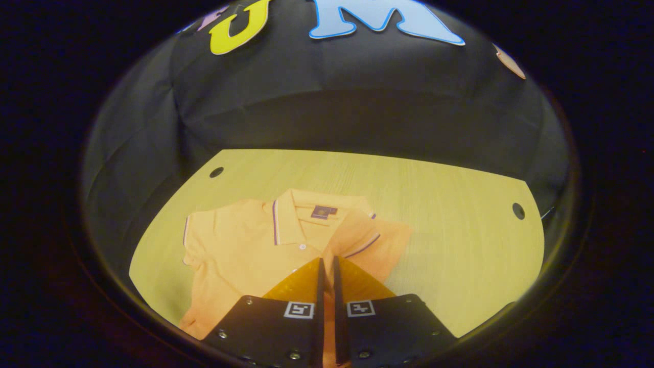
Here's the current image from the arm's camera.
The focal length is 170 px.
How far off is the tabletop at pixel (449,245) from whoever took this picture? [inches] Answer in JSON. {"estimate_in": 7.8}
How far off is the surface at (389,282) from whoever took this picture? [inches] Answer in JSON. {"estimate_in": 7.0}
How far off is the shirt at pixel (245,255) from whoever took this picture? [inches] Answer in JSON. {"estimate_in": 8.9}
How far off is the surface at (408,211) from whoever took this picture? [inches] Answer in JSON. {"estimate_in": 10.7}
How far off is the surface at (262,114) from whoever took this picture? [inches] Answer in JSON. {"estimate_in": 17.2}
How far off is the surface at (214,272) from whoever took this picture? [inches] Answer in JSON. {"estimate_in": 7.7}
